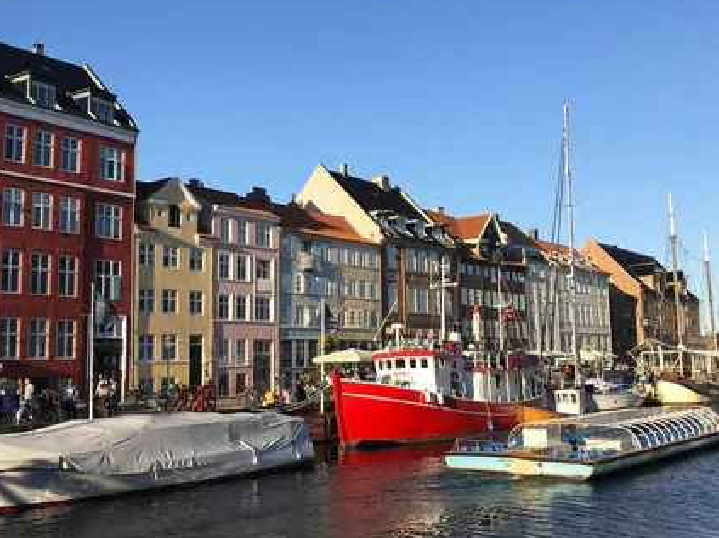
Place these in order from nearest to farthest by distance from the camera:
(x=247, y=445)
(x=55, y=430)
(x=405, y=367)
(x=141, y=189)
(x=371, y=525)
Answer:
(x=371, y=525)
(x=55, y=430)
(x=247, y=445)
(x=405, y=367)
(x=141, y=189)

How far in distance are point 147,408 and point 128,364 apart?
6076 millimetres

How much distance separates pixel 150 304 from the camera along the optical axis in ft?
175

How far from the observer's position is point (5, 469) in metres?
28.7

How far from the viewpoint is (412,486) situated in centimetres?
3317

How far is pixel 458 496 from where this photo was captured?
30854mm

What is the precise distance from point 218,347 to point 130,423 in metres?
24.4

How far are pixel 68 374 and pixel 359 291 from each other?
29654 mm

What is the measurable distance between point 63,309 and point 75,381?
4193 millimetres

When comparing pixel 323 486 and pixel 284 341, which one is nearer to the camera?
pixel 323 486

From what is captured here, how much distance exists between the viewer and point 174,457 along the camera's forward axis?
33.7 metres

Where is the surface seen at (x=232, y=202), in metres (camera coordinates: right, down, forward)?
(-9.72, -5.06, 63.19)

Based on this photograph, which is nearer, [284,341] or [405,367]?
[405,367]

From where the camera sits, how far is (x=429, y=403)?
46413 millimetres

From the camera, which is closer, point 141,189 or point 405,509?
point 405,509

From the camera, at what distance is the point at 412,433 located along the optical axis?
45.9 meters

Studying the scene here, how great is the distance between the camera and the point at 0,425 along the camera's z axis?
35.9 metres

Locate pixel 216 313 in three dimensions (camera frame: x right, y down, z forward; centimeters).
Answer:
(-994, 307, 5791)

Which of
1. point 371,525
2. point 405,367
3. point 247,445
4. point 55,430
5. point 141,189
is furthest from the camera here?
point 141,189

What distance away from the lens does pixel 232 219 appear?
60.1 m

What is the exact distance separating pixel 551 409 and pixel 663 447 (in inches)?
582

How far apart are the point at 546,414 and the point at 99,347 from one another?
28.1 metres

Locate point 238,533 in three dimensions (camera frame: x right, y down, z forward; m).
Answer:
(-3.65, 8.02, 25.30)
